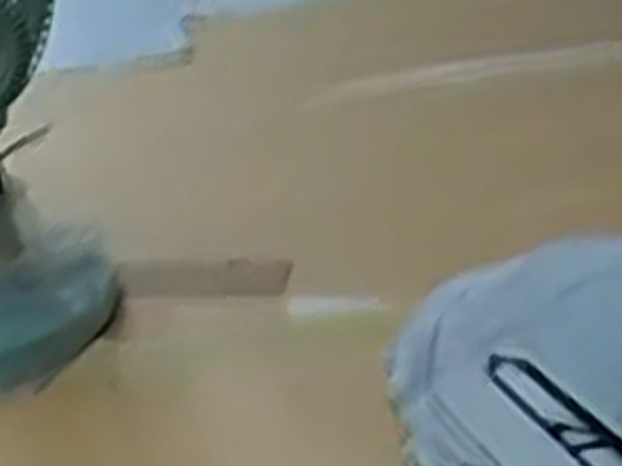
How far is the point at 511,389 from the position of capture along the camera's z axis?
74.4cm

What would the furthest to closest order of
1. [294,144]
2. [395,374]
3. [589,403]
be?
1. [294,144]
2. [395,374]
3. [589,403]

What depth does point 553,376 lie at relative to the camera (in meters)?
0.738

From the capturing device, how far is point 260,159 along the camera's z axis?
140.7 centimetres

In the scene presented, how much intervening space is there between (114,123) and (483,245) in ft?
1.418

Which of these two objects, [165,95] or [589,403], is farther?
[165,95]

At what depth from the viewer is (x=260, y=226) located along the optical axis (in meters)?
1.431

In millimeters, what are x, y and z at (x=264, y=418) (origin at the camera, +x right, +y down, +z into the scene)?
(-26, 103, 822)

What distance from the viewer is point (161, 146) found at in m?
1.477

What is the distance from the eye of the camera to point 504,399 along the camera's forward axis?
29.19 inches

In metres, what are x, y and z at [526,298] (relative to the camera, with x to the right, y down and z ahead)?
(0.109, 0.033, 0.770)

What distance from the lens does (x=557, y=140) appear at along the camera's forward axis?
3.778 ft

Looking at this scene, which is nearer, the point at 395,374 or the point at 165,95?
the point at 395,374

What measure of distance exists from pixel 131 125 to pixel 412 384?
2.523 ft

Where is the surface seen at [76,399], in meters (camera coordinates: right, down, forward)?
(-0.132, 0.094, 0.834)

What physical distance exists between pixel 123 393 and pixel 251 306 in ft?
0.363

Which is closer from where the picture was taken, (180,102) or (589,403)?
(589,403)

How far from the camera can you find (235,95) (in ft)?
4.627

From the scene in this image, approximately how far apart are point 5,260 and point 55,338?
6.9 cm

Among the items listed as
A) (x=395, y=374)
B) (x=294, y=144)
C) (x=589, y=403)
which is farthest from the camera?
(x=294, y=144)

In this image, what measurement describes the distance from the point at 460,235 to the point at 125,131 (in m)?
0.397

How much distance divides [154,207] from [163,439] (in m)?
0.706

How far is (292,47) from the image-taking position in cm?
138.4
